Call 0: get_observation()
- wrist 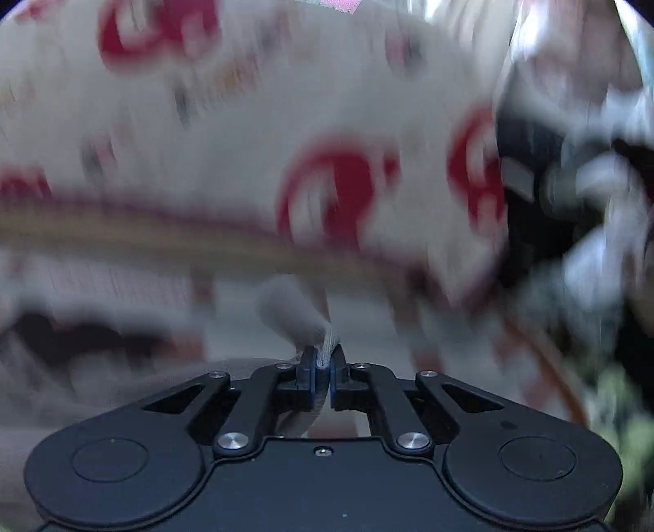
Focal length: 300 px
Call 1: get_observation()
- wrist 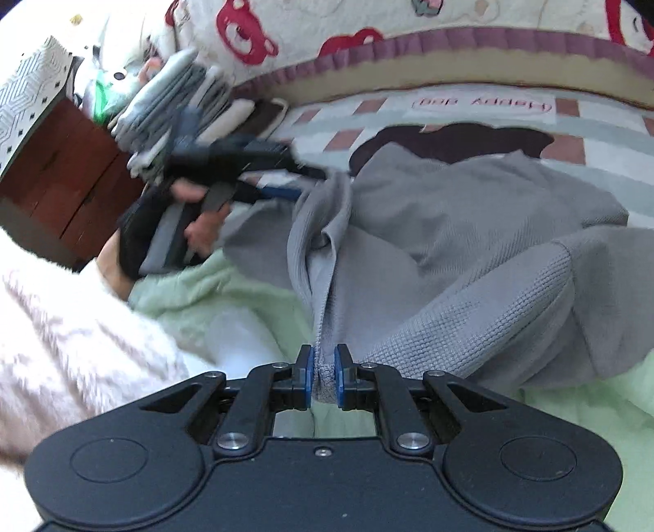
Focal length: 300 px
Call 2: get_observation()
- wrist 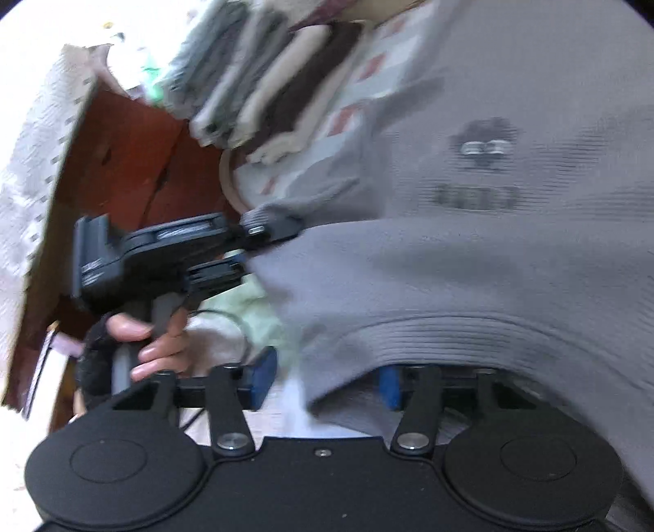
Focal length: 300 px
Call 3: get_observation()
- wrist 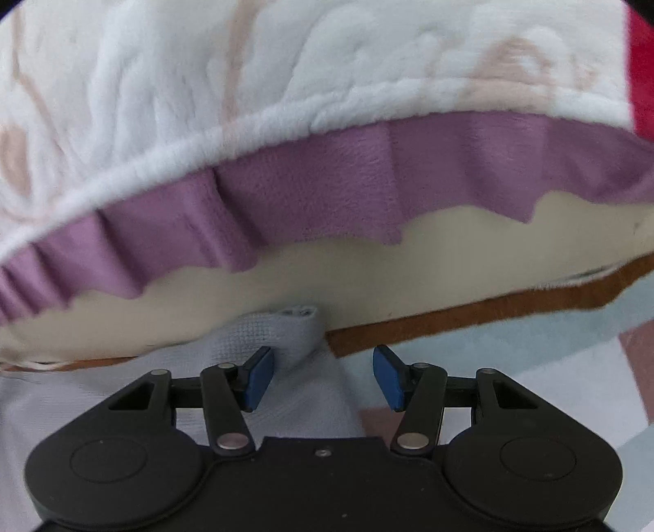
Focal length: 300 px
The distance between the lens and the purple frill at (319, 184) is 10 cm.
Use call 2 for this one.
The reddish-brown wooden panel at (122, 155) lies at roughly 63 cm from the camera.
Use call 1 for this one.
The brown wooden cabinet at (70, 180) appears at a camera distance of 65 cm.
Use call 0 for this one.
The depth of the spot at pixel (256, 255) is 58 cm.
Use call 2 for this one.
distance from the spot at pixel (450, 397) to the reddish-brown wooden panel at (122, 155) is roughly 87 cm
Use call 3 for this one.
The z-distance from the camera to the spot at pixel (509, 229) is 12 cm.
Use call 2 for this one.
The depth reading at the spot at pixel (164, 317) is 20 cm.
